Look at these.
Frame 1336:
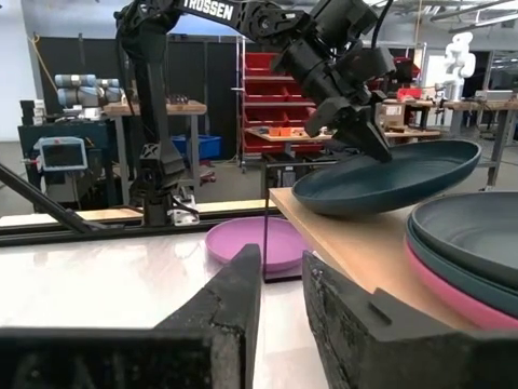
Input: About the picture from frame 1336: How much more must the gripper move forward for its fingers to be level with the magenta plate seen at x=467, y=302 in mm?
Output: Approx. 51 millimetres.
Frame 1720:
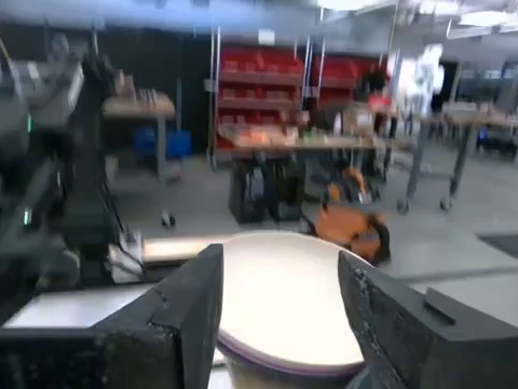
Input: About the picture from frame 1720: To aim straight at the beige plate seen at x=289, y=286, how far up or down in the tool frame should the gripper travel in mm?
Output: 166 millimetres down.
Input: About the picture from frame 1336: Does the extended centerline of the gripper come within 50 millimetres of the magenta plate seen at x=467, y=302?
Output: No.
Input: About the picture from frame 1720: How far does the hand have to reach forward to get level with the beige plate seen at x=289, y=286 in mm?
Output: Approx. 219 millimetres.
